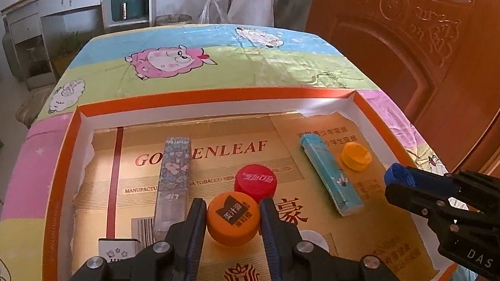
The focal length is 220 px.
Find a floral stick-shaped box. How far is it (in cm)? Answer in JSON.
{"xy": [173, 180], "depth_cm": 13.8}
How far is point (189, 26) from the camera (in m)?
0.413
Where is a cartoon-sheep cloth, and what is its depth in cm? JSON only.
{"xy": [200, 63], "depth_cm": 29.7}
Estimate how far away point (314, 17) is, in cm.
80.8
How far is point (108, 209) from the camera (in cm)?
13.6
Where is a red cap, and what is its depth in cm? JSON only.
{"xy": [255, 182], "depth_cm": 15.3}
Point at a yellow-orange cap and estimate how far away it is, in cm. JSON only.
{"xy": [356, 156], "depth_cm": 18.8}
